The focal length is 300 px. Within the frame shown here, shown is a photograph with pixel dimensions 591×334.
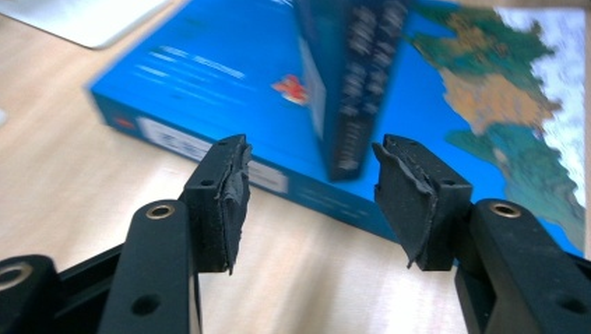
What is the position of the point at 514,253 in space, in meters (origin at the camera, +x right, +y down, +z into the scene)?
(0.042, 0.016, 0.057)

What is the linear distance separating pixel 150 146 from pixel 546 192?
7.89 inches

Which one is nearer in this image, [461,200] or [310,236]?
[461,200]

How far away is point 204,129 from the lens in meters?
0.147

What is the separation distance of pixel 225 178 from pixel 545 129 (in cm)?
15.6

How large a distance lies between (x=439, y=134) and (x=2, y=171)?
0.235 meters

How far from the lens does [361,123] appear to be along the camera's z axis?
0.339ft

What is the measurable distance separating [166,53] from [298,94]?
0.084m

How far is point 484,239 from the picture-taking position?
0.064 metres

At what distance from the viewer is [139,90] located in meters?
0.161

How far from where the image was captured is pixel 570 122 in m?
0.149

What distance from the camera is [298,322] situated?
0.419 feet

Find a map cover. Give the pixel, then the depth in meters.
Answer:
[208,76], 0.167 meters

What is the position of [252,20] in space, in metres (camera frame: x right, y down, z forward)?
(-0.028, -0.095, 0.195)

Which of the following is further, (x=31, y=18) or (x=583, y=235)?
(x=31, y=18)

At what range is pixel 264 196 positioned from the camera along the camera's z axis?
0.161 metres

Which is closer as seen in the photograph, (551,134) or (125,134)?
(551,134)

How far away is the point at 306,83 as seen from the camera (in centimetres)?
14.8
